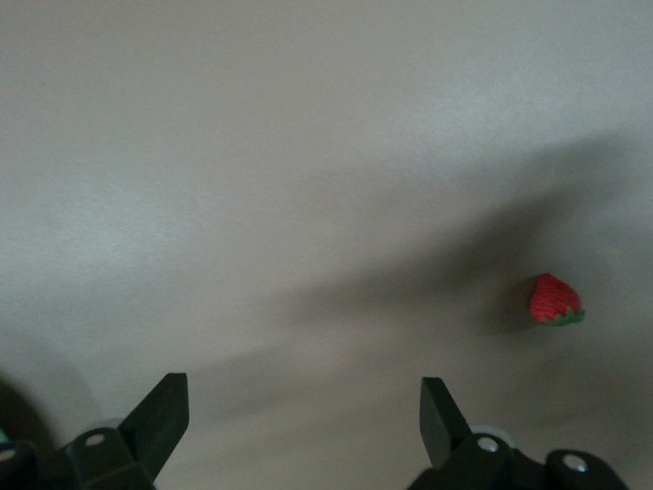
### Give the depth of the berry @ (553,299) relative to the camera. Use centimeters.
Around 26.4 centimeters.

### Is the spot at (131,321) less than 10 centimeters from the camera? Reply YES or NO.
NO.

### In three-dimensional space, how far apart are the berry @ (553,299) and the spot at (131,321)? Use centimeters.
Around 28.3 centimeters.

